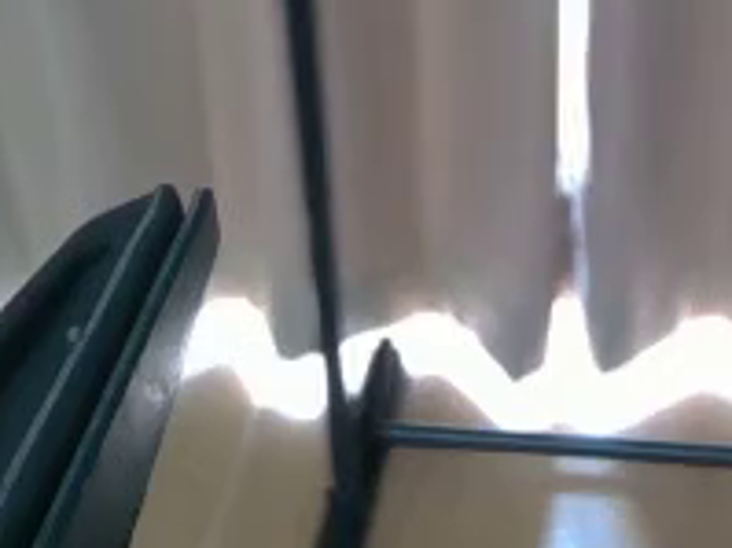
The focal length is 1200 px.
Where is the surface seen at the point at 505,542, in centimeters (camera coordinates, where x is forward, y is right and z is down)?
(98.9, 11.5, 21.8)

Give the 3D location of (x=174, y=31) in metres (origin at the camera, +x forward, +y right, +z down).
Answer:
(1.007, -0.149, -0.197)

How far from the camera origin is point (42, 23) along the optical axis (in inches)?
39.40

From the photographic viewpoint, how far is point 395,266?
1122 mm

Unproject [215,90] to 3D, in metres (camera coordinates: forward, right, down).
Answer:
(1.032, -0.121, -0.154)

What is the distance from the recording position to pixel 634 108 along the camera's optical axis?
3.066 ft

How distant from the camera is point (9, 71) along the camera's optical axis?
41.77 inches

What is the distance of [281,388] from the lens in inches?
45.16

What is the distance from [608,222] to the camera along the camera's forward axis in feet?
3.279

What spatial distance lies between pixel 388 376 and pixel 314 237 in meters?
0.309

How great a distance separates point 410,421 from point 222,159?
285 mm

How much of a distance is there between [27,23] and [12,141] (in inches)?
5.30

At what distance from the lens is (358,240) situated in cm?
109.3

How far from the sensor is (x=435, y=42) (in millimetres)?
979

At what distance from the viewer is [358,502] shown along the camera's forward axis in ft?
3.305
